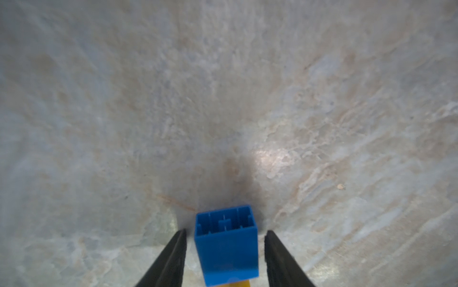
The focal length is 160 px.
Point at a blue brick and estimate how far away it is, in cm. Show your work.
Location: (226, 228)
Edge pixels: (197, 251), (257, 240)
Size in the image = sqrt((257 - 197)^2 + (251 - 240)^2) = 61 px
Physical size ≈ 3.1 cm
Depth = focal length * physical size / size in the image = 160 * 3.1 / 61 = 8.1 cm
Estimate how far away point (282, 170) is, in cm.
8.7
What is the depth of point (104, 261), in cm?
9.7
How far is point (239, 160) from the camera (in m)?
0.082
